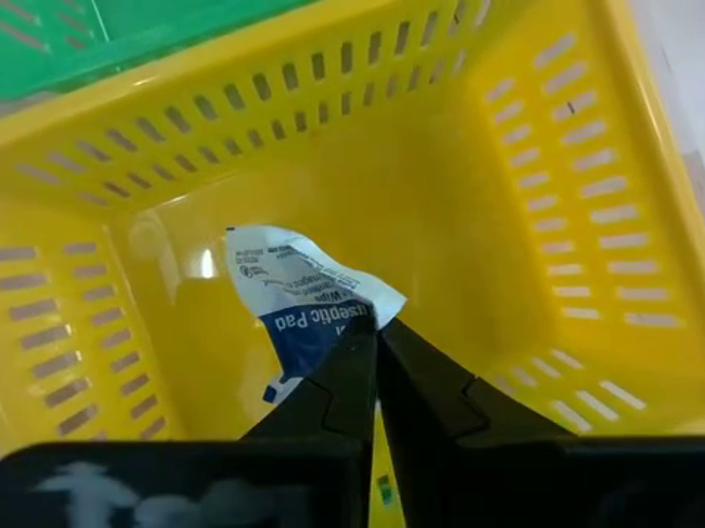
> Would you say the empty-looking yellow basket at column 577, row 191 or the point at column 243, row 214 is farther from the camera?
the point at column 243, row 214
> How far away does the point at column 660, row 324 sit from the point where this was shot? Answer in centimetres.
~11.8 cm
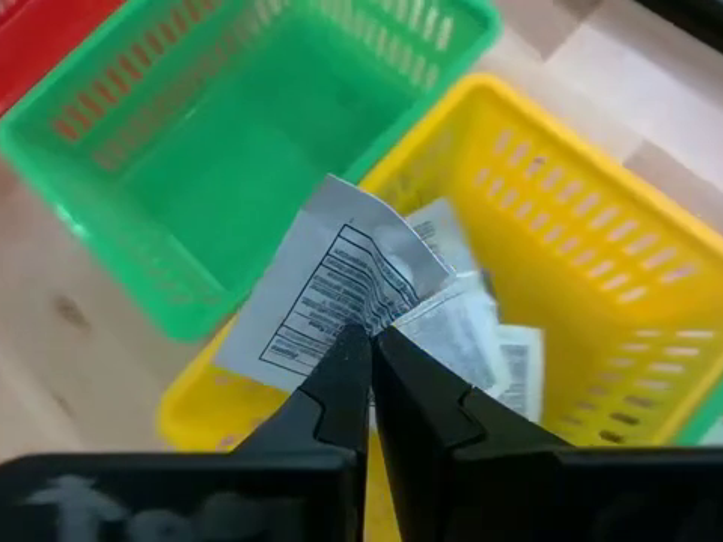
> Would you say the yellow plastic basket at column 637, row 256 or the barcode at column 333, row 291 is farther from the camera?
the yellow plastic basket
> How far away does the point at column 253, row 228 sit from the point where this was shot? Answer in centimetres.
~21.9 cm
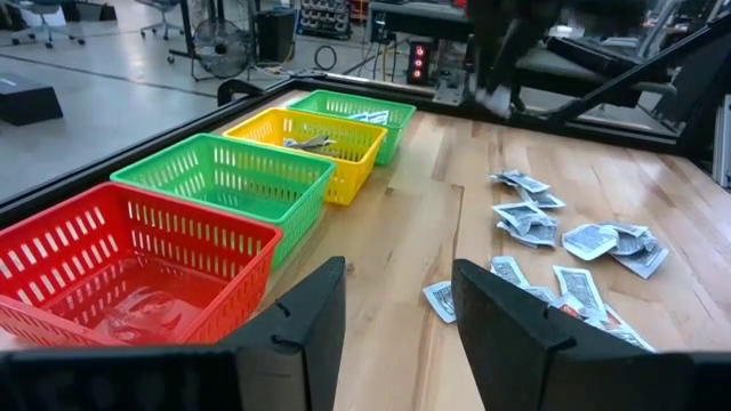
> Would you say the point at column 617, row 160 or the red basket at column 126, row 257 is farther from the camera?
the point at column 617, row 160
> How far away does the point at column 159, row 123 sit from the point where this was shot? Answer in centimetres.
~275.3 cm
